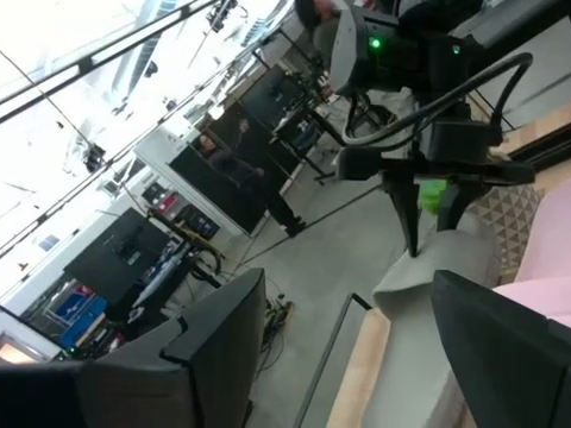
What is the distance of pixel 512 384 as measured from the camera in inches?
2.63

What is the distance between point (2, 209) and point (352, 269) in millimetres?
3617

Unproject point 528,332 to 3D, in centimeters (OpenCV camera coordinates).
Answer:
(4.3, 2.1, 6.5)

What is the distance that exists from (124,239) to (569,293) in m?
3.008

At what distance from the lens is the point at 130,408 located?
4.3cm

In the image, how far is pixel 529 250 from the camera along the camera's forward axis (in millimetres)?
292

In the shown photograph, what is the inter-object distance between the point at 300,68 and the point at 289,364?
3597 mm

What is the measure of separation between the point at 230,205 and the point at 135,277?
225.3cm

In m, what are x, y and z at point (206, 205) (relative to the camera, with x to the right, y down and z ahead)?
(-0.989, -0.112, 4.978)

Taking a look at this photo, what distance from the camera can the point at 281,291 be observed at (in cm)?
347.0

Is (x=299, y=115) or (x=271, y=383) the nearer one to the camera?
(x=271, y=383)

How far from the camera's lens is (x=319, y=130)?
15.125ft

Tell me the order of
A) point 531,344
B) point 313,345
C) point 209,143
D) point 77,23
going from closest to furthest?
point 531,344 < point 313,345 < point 77,23 < point 209,143

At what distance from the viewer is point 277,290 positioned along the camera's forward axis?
3.567 meters

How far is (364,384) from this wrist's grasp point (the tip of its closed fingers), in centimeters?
31.5

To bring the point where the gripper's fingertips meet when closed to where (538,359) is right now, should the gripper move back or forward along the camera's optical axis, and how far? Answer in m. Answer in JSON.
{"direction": "back", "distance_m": 0.049}

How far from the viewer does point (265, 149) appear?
488.8 centimetres

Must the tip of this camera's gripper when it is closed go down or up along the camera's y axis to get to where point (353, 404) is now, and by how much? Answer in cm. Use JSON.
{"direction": "down", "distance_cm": 16.7}

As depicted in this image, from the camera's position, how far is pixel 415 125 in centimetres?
31.7

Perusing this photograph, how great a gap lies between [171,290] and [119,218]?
2.167ft

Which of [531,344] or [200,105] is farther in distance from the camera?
[200,105]

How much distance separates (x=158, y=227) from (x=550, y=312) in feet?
9.866

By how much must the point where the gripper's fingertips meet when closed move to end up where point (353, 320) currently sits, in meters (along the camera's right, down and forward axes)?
(0.064, 0.107, 0.346)

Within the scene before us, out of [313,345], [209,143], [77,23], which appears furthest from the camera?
[209,143]

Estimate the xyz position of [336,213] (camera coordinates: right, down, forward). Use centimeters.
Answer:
(50.3, -0.5, 377.3)

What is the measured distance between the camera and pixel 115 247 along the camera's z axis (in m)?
2.862

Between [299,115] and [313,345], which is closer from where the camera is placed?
[313,345]
